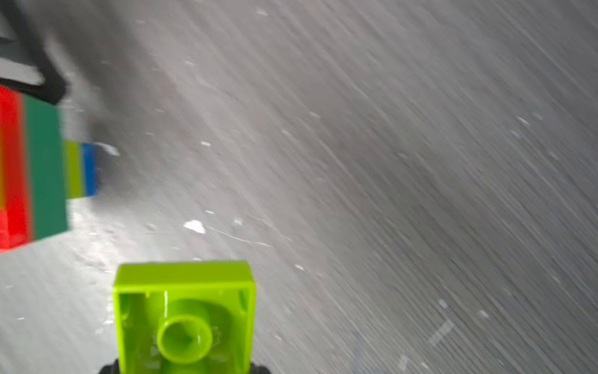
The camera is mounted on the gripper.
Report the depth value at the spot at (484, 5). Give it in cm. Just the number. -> 24.5
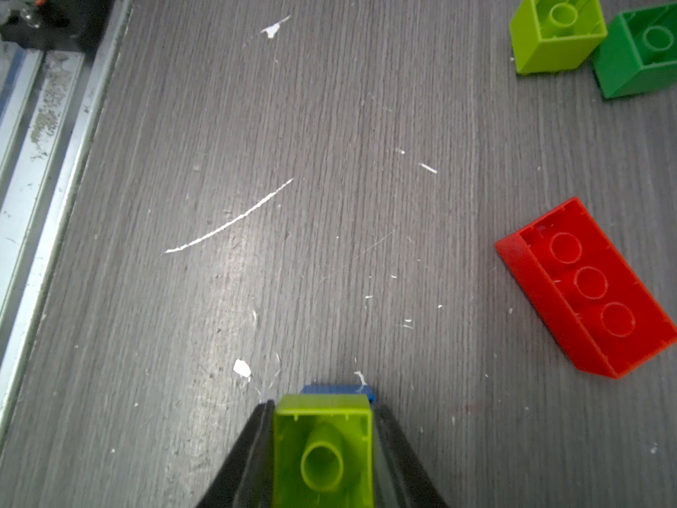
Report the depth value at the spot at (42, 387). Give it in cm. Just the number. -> 14.3
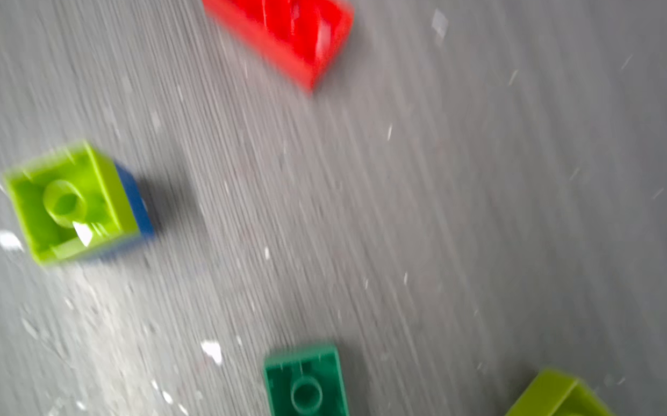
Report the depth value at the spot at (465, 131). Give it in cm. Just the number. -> 19.2
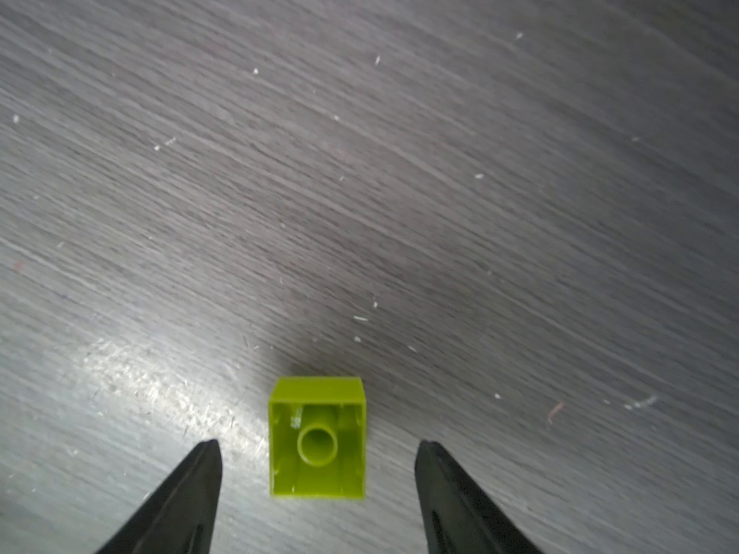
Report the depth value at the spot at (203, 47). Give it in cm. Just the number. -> 10.8
